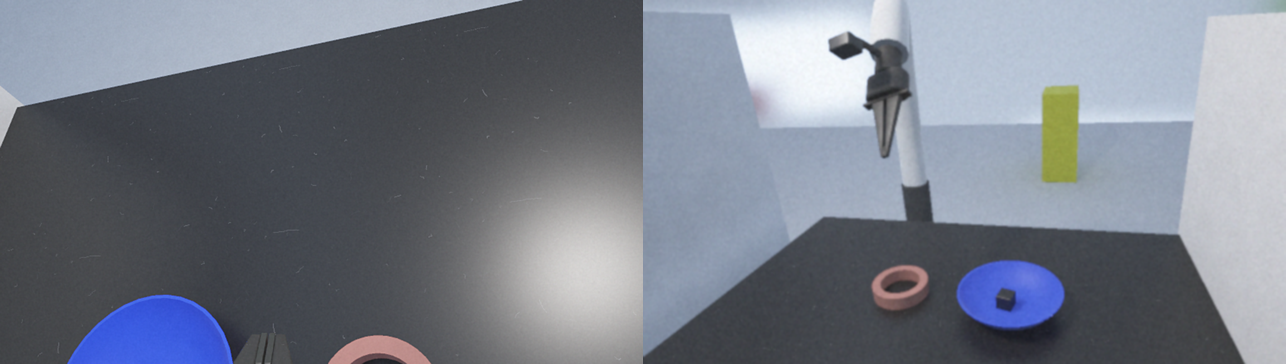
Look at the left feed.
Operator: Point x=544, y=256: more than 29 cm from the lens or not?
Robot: Yes.
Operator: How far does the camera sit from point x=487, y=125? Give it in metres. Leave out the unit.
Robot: 0.508
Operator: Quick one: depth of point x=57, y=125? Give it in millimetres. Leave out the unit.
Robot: 692
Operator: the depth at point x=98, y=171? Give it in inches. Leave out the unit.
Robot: 24.5
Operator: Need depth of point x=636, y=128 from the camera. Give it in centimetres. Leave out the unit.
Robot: 46.3
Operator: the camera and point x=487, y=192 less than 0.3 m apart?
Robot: No.
